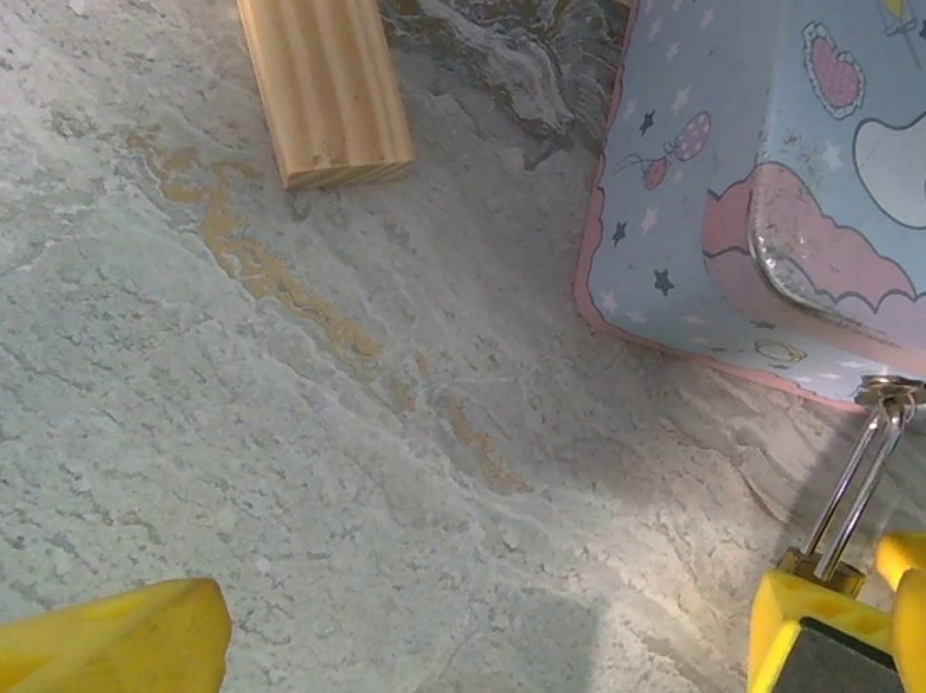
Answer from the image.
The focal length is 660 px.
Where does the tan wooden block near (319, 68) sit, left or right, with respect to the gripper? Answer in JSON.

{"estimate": "left"}

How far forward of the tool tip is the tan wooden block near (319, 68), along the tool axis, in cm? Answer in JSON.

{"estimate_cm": 9.2}

